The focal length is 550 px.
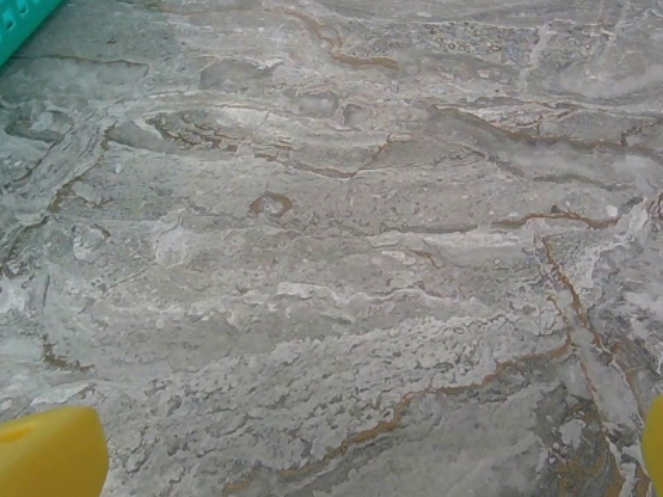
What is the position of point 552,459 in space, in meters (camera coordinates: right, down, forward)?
(0.059, 0.057, 0.145)

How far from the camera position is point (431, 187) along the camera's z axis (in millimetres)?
201

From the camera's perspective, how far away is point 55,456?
0.09m

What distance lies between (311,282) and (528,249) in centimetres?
7.5

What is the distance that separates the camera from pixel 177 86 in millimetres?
236

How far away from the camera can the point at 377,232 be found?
0.19 metres

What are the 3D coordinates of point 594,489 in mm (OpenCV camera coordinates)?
(69, 63, 141)

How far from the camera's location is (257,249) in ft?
0.61

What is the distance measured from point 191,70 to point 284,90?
0.143ft

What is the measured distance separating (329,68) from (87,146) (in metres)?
0.10

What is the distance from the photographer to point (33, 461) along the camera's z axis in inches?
3.17

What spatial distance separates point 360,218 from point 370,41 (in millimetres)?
106

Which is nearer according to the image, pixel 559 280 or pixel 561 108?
pixel 559 280

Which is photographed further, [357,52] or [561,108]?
[357,52]

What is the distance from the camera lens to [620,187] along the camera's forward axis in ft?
0.65

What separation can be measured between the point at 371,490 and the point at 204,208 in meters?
0.11

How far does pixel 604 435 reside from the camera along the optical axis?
148 millimetres

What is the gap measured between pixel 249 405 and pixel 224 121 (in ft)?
0.39

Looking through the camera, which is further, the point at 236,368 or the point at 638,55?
the point at 638,55

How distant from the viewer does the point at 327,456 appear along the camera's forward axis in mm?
148

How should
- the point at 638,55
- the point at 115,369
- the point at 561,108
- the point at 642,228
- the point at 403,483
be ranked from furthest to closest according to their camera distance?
the point at 638,55 > the point at 561,108 > the point at 642,228 > the point at 115,369 > the point at 403,483

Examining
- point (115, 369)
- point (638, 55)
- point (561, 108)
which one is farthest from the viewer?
point (638, 55)

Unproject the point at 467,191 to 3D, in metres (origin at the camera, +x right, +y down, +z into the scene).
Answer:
(0.050, -0.021, 0.200)
